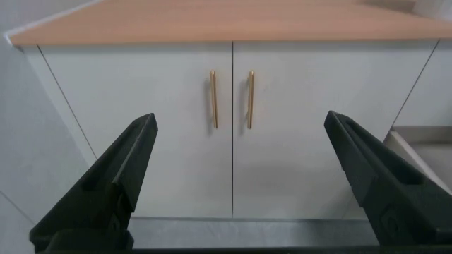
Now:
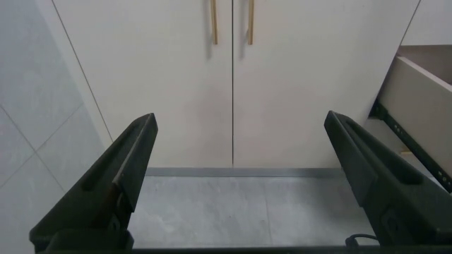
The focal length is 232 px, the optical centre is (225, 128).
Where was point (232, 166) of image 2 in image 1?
[231, 216]
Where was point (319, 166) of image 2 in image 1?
[316, 215]
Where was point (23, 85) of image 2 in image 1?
[33, 174]
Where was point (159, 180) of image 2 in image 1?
[162, 223]
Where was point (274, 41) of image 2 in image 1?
[272, 122]
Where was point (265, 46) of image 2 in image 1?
[263, 126]
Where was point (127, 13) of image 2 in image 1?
[131, 100]
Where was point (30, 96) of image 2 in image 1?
[39, 181]
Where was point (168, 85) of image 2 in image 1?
[170, 153]
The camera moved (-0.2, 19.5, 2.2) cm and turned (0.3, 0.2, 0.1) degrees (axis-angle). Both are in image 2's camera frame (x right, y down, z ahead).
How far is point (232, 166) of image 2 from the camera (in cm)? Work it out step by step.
In image 1: (231, 216)
Lens distortion: small
Corrected for the turn = (231, 216) rotated by (-0.3, -0.2, -0.1) degrees = (230, 217)
Parallax in y = 217 - 166 = 51 px
Pixels from centre = 217 - 128 = 89 px
Depth = (focal length × move down - pixels from centre × move ahead) / parallax = (232 × 19.5 - 89 × 2.2) / 51 = (4524 - 195.8) / 51 = 4328.2 / 51 = 84.9 cm
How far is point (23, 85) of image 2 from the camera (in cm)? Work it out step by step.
In image 1: (33, 174)
Lens distortion: small
Corrected for the turn = (33, 174) rotated by (-0.3, -0.2, -0.1) degrees = (32, 176)
Parallax in y = 176 - 85 = 91 px
Pixels from centre = 176 - 128 = 48 px
Depth = (focal length × move down - pixels from centre × move ahead) / parallax = (232 × 19.5 - 48 × 2.2) / 91 = (4524 - 105.6) / 91 = 4418.4 / 91 = 48.6 cm
